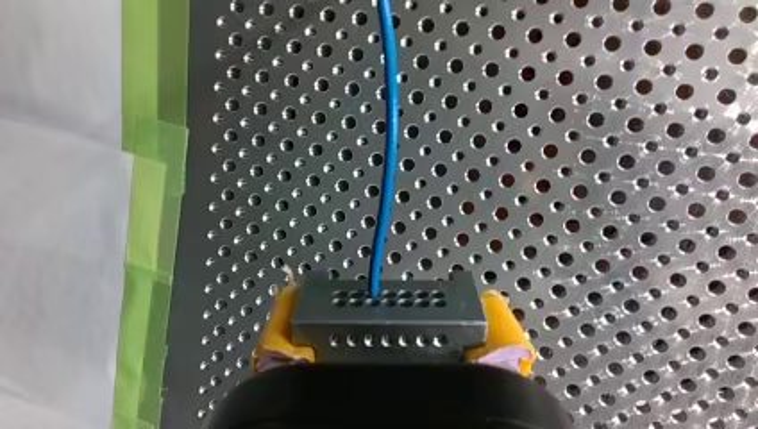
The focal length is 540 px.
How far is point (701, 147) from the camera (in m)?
0.28
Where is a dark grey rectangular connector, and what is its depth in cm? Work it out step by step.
Pixel: (419, 324)
Opposite edges: (293, 319), (483, 316)
Apparent size = √((483 - 293)² + (319 - 316)²) = 190 px
Physical size ≈ 4.3 cm
Distance from the camera = focal length × physical size / apparent size = 540 × 4.3 / 190 = 12.2 cm
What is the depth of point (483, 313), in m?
0.12
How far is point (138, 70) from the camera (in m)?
0.36
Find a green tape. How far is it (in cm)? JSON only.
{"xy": [156, 20], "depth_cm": 35.2}
